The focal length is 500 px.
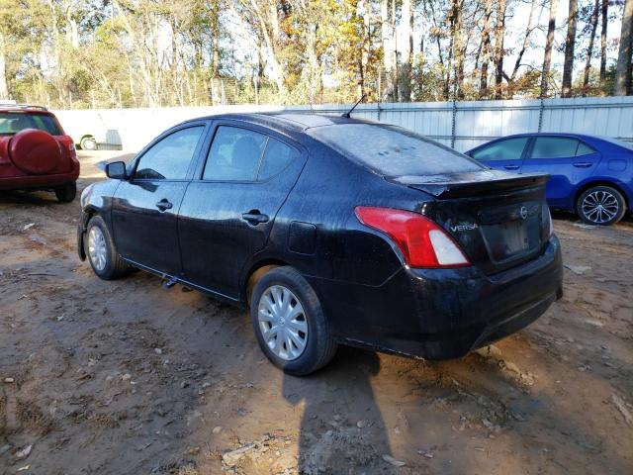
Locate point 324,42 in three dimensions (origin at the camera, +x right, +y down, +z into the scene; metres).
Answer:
(0.47, -10.81, 27.61)

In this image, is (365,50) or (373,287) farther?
(365,50)

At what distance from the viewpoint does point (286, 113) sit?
146 inches

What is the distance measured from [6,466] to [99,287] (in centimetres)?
260

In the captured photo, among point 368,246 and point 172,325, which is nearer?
point 368,246

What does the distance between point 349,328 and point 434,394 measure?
0.68m

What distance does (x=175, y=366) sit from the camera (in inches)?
128

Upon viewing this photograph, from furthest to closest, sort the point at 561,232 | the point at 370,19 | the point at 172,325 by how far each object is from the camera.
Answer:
1. the point at 370,19
2. the point at 561,232
3. the point at 172,325

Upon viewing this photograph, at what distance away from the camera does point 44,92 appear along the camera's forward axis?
45062 millimetres

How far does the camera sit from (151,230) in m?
4.05

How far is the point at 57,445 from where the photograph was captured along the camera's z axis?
97.7 inches

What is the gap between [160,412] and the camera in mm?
2740

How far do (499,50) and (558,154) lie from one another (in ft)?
60.9

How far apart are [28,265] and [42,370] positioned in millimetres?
2831

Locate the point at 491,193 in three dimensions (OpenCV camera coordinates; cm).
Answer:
(90, -23, 259)

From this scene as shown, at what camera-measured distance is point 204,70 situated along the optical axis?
1617 inches

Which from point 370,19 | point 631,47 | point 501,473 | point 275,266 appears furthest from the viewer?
point 370,19

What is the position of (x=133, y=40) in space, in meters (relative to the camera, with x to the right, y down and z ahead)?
(-12.70, -13.66, 34.56)

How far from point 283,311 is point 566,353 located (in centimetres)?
194

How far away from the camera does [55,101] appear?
45625 millimetres

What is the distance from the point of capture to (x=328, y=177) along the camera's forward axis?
2.83 meters

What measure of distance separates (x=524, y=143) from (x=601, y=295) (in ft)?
14.4

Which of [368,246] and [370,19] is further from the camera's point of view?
[370,19]
